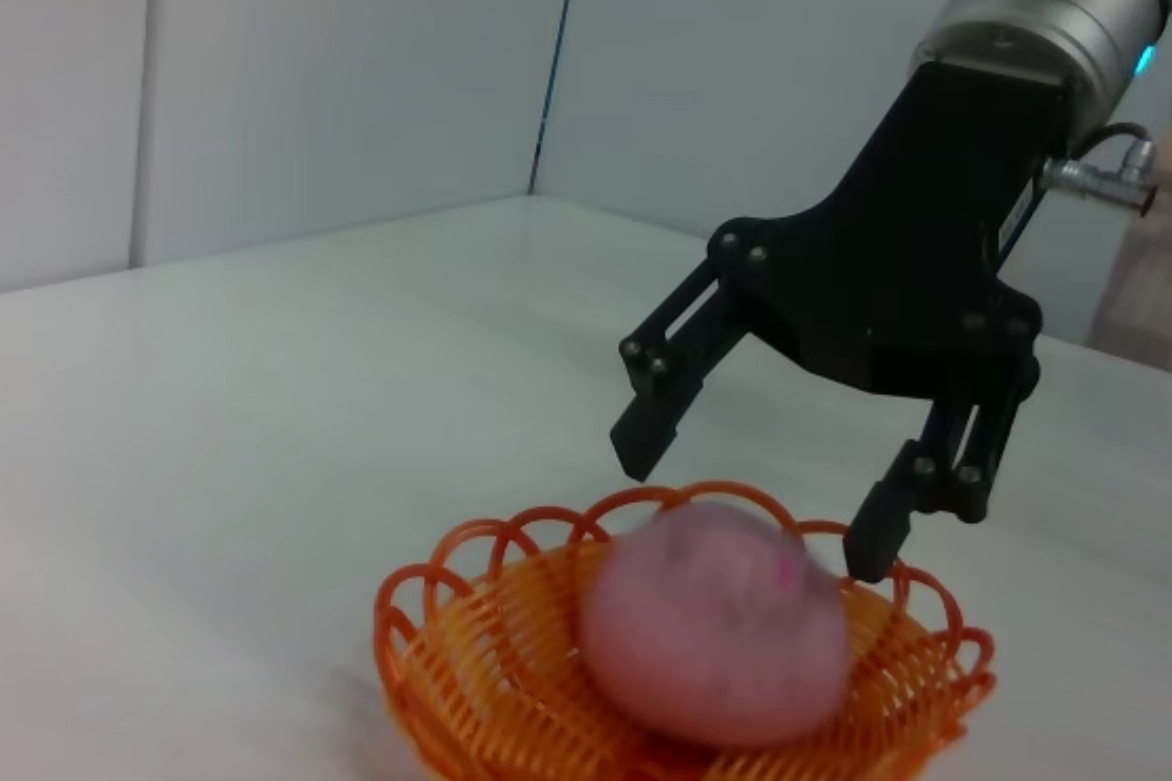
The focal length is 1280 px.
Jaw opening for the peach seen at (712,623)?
Around 2.3 inches, I'd say.
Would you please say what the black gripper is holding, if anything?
The gripper isn't holding anything; its jaws are open and empty.
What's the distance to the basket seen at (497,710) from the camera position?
11.3 inches, roughly.
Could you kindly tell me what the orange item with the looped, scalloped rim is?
It is a woven-style basket, which looks like plastic.
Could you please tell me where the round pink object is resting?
In the orange basket.
